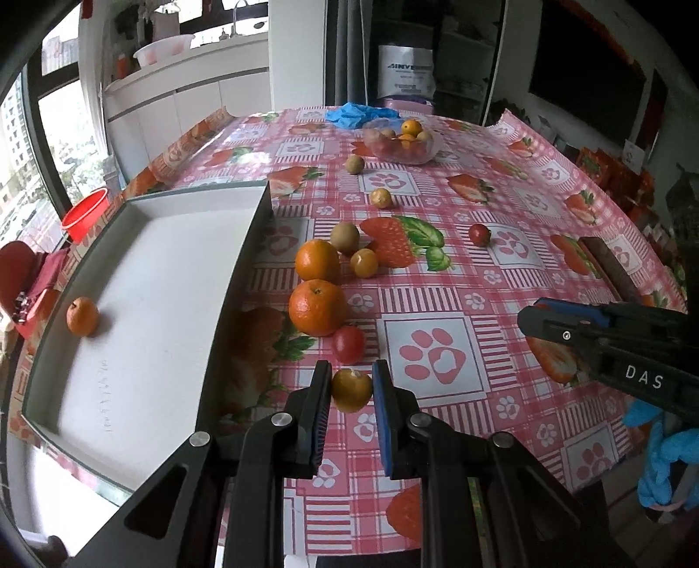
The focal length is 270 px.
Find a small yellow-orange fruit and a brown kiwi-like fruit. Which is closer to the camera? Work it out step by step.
Small yellow-orange fruit: pixel (351, 389), depth: about 11.1 cm
Brown kiwi-like fruit: pixel (344, 237), depth: about 22.7 cm
Depths: 11.1 < 22.7
Answer: small yellow-orange fruit
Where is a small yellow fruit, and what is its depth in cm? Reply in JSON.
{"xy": [363, 263], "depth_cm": 21.4}
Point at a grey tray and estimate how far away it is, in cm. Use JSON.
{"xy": [144, 301], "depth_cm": 19.3}
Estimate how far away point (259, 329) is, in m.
0.191
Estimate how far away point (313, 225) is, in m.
0.266
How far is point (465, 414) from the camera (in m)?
0.156
